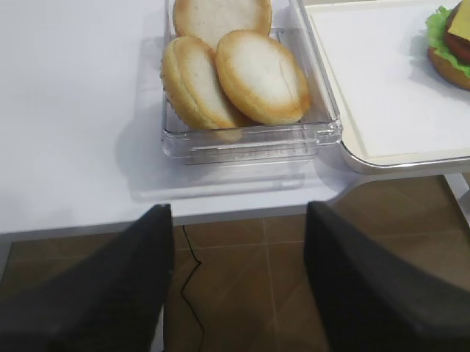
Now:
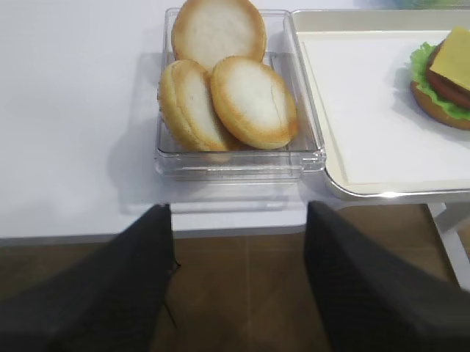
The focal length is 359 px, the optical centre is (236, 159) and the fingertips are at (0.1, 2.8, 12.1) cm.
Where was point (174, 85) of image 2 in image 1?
[177, 61]
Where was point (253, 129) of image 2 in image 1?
[263, 104]
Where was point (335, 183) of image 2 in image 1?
[353, 156]
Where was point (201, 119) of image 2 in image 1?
[207, 96]
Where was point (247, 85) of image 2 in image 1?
[254, 59]
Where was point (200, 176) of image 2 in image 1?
[211, 157]
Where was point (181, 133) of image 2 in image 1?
[186, 110]
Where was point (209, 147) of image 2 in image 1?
[218, 125]
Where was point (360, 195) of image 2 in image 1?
[382, 166]
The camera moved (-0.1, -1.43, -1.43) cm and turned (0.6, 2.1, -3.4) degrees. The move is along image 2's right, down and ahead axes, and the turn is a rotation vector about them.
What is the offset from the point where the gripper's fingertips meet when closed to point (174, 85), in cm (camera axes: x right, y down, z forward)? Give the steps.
Same point in image 1: (177, 61)
Lens distortion: small
Without the rotation = (177, 61) rotated by (-0.6, -2.1, 3.4) degrees = (169, 61)
Shift in y = 61 - 85 = -24 px
Pixels from centre = 61 - 159 = -98 px
Depth = (focal length · move down - pixels from centre · move ahead) / shift = (359 · (-1.43) - (-98) · (-1.43)) / (-24) = (-513.37 - 140.14) / (-24) = -653.51 / (-24) = 27.2 cm
Right of the camera = (x - centre x) · depth / focal length = (174 - 236) · 27.2 / 359 = -4.7 cm
Down from the camera = (y - centre y) · depth / focal length = (85 - 159) · 27.2 / 359 = -5.6 cm
From the fingertips = (right, down, depth) - fingertips = (-4.7, -5.6, 27.2) - (0.1, 2.8, 12.1) = (-4.8, -8.4, 15.1) cm
Between the fingers? no
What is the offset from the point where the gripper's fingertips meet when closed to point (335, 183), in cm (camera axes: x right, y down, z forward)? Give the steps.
Same point in image 1: (353, 156)
Lens distortion: small
Without the rotation = (353, 156) rotated by (-0.6, -2.1, 3.4) degrees = (338, 166)
Shift in y = 166 - 183 = -17 px
Pixels from centre = 166 - 159 = 7 px
Depth = (focal length · move down - pixels from centre · move ahead) / shift = (359 · (-1.43) - 7 · (-1.43)) / (-17) = (-513.37 - (-10.01)) / (-17) = -503.36 / (-17) = 29.6 cm
Right of the camera = (x - centre x) · depth / focal length = (335 - 236) · 29.6 / 359 = 8.2 cm
Down from the camera = (y - centre y) · depth / focal length = (183 - 159) · 29.6 / 359 = 2.0 cm
From the fingertips = (right, down, depth) - fingertips = (8.2, 2.0, 29.6) - (0.1, 2.8, 12.1) = (8.1, -0.8, 17.5) cm
Between the fingers? no
